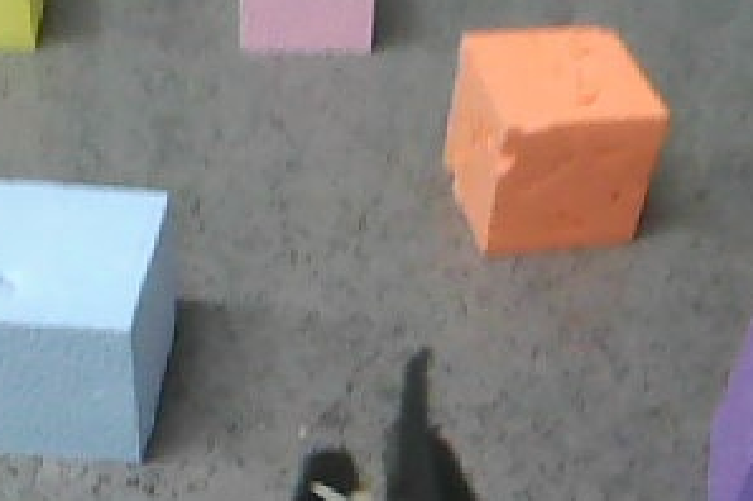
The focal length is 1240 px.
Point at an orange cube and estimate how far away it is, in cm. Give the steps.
Pixel: (559, 122)
Opposite edges: (551, 29), (563, 247)
Size in the image = √((563 − 551)² + (247 − 29)²) = 218 px
True size ≈ 8.1 cm
Distance from the camera = focal length × true size / size in the image = 1240 × 8.1 / 218 = 46.1 cm
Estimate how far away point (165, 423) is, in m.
0.391
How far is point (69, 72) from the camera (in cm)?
53.9
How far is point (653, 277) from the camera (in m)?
0.456
